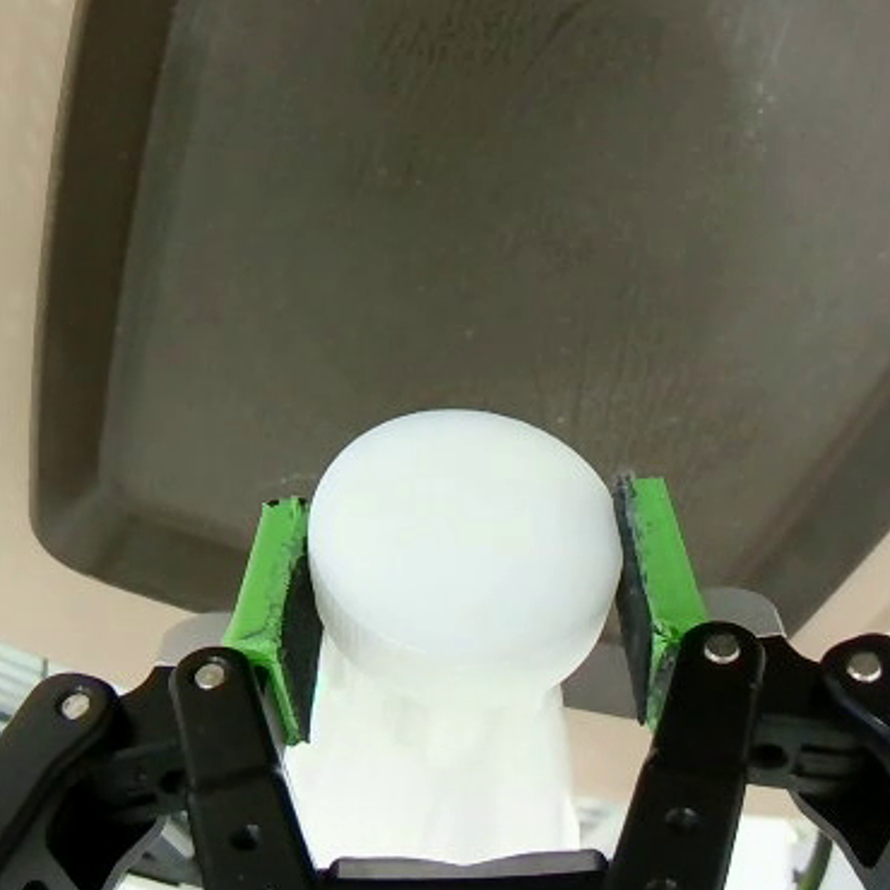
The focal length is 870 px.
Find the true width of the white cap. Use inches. 1.9 inches
